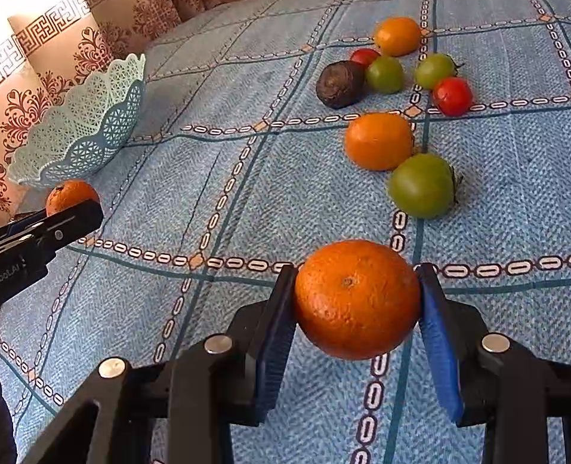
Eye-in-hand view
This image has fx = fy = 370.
What is the depth separation between the spot at (339, 279) and the spot at (358, 430), the farther of the two? Reply in plain English. The spot at (358, 430) is farther from the camera than the spot at (339, 279) by 4.1cm.
which of the spot at (184, 217) and the spot at (350, 16) does the camera see from farther away
Reply in plain English. When the spot at (184, 217) and the spot at (350, 16) are compared by camera distance, the farther is the spot at (350, 16).
Work out how far the spot at (303, 18) is from the camera's viewpoint. Reply in plain English. The spot at (303, 18) is at a depth of 41.1cm.
Estimate how far from the lens the spot at (184, 98) is. Reply in plain English. In camera coordinates, the spot at (184, 98) has a depth of 38.2cm.
Estimate the distance between the camera and the spot at (157, 178). Reply in plain English. The depth of the spot at (157, 178) is 30.1cm.
What distance is there between the spot at (157, 178) and the spot at (350, 16)? Reply in plain English. Going straight from the spot at (157, 178) to the spot at (350, 16) covers 28.4cm.
